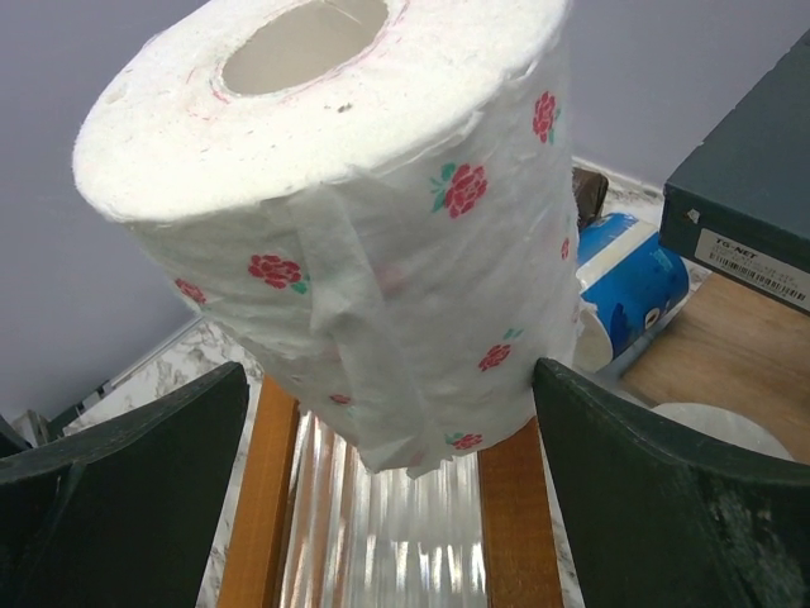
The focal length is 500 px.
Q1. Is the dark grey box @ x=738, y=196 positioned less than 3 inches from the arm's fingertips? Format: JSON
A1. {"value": false}

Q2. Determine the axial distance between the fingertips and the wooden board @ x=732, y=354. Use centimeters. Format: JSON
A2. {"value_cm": 17.2}

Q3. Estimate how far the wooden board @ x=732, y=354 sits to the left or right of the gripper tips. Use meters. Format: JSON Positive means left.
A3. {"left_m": -0.301}

